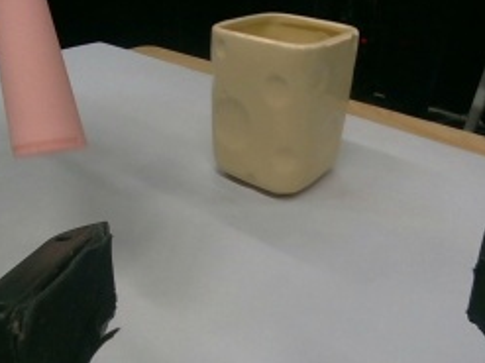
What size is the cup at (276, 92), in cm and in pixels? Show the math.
Physical size ≈ 13.6 cm
Edges: (261, 189), (288, 15)
Size in pixels = √((288 - 261)² + (189 - 15)²) = 176 px
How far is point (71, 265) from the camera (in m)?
0.076
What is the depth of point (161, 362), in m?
0.203
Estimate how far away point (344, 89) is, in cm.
30.8
